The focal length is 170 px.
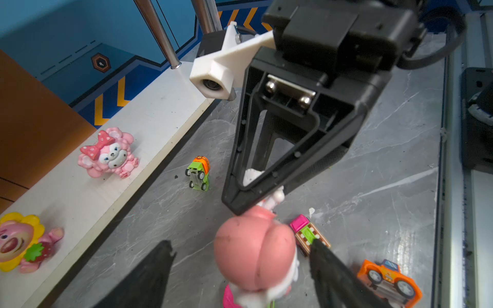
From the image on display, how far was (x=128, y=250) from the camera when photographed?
0.880ft

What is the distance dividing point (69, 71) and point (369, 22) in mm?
633

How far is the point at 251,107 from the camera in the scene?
100 millimetres

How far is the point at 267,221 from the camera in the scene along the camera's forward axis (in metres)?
0.09

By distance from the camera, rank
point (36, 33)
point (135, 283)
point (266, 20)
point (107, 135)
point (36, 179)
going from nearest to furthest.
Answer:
point (135, 283), point (266, 20), point (107, 135), point (36, 33), point (36, 179)

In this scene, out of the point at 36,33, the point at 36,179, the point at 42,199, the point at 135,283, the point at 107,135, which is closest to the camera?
the point at 135,283

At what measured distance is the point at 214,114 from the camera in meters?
0.40

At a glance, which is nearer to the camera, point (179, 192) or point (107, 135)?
point (107, 135)

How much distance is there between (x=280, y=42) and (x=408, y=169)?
264 mm

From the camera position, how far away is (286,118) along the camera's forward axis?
0.10 metres

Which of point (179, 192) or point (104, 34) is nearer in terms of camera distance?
point (179, 192)

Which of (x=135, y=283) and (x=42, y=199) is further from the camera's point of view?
(x=42, y=199)

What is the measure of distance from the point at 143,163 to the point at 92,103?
381 millimetres

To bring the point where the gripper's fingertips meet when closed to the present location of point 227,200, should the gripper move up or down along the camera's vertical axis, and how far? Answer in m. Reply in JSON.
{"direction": "up", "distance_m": 0.024}

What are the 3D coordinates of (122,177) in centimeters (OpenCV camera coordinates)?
(-17.8, 3.7, 26.0)

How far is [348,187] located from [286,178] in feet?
0.67

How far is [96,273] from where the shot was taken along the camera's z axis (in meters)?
0.26

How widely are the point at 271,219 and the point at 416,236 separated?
21.7cm

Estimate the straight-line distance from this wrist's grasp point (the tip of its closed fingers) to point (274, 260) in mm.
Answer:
25

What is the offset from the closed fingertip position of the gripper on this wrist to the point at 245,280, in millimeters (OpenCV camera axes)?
(3, 6, -13)

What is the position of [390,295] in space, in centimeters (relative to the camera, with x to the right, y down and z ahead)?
(14.1, 12.6, 16.1)

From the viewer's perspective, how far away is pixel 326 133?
80 mm

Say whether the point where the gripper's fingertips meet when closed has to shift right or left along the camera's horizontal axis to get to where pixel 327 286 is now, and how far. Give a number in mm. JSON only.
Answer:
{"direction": "right", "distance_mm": 40}

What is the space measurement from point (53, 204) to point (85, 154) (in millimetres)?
131

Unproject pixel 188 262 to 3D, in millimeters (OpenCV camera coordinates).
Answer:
(-71, 144, 239)

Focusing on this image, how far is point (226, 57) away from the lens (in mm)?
136

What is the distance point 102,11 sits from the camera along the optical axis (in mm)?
462
